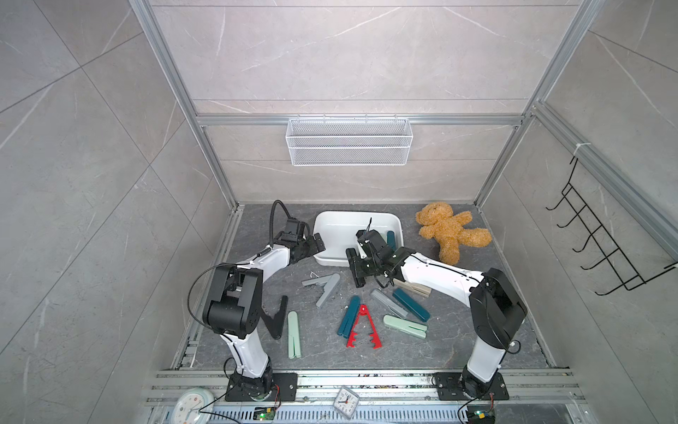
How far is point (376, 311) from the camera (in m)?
0.898
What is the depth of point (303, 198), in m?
1.257
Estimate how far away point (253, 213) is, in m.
1.201
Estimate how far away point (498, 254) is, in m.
1.110
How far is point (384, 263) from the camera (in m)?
0.668
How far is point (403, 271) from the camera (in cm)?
62.8
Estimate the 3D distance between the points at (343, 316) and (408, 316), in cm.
22.4
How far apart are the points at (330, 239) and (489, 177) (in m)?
0.761
